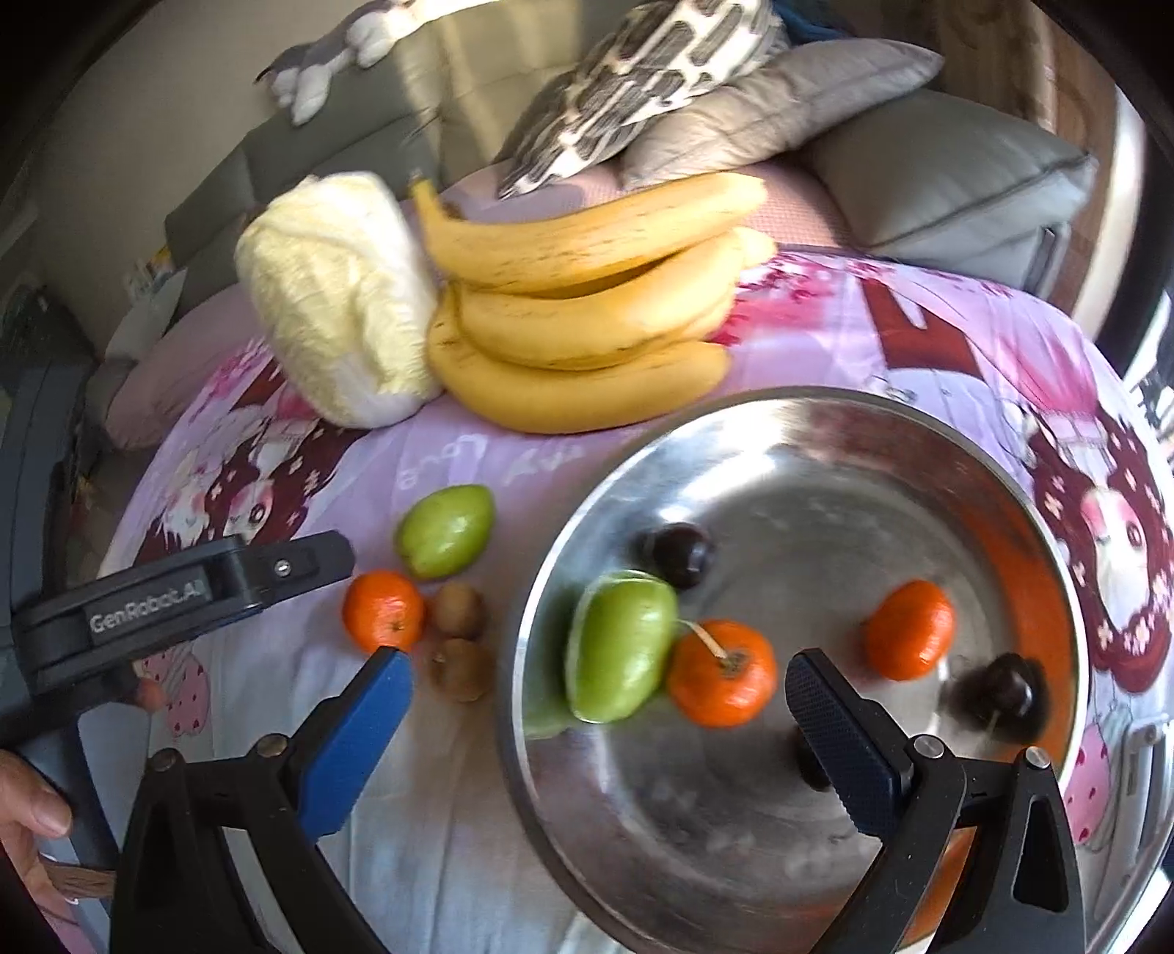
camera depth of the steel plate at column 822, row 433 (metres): 0.179
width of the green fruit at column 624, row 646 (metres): 0.036
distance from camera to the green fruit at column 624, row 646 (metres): 0.142
